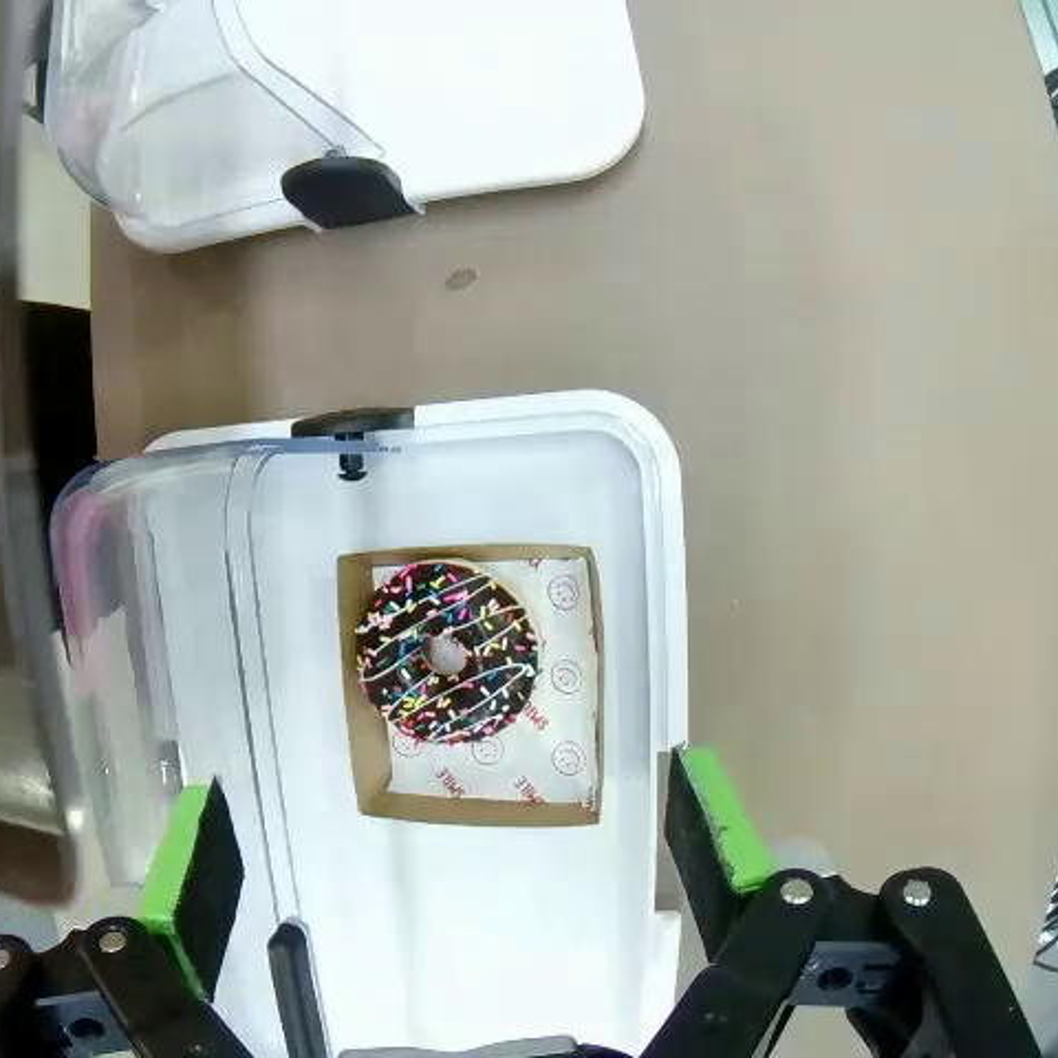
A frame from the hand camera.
> Could you tell me whether the sprinkled donut seen at (x=444, y=640) would fit into a gap 150 millimeters wide? True or false?
True
> How far are the cardboard tray seen at (x=371, y=761) and the sprinkled donut seen at (x=444, y=640) from each other?
91 millimeters
> For this image, determine the depth of the sprinkled donut seen at (x=444, y=640).
380 millimeters
